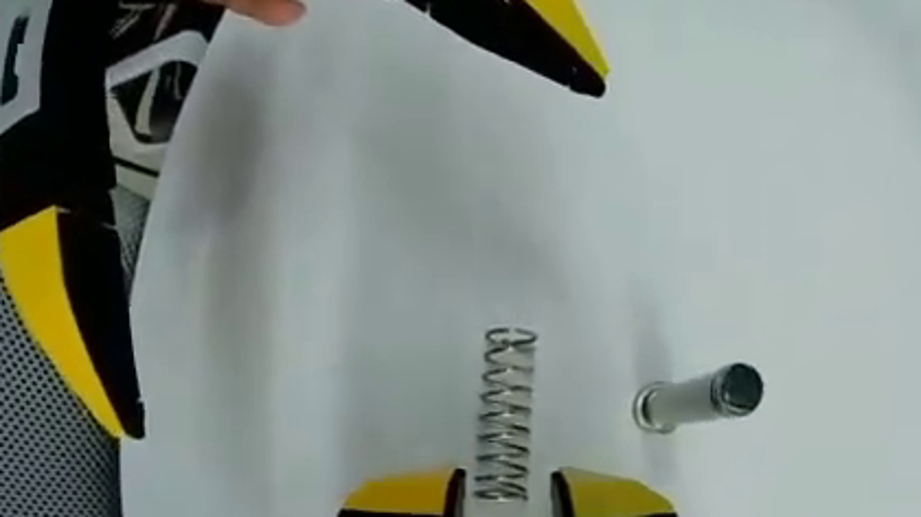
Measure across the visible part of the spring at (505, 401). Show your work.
Actual size ≈ 5.4 cm
Edge pixels: (500, 501), (510, 328)
Apparent size = √((510 - 500)² + (501 - 328)²) = 173 px
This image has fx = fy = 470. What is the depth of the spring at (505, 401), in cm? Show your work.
Distance = focal length × actual size / apparent size = 470 × 5.4 / 173 = 14.7 cm
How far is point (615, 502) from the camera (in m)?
0.09
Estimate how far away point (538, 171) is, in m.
0.17
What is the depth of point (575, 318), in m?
0.15
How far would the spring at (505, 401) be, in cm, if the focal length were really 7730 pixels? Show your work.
Distance = focal length × actual size / apparent size = 7730 × 5.4 / 173 = 241.3 cm
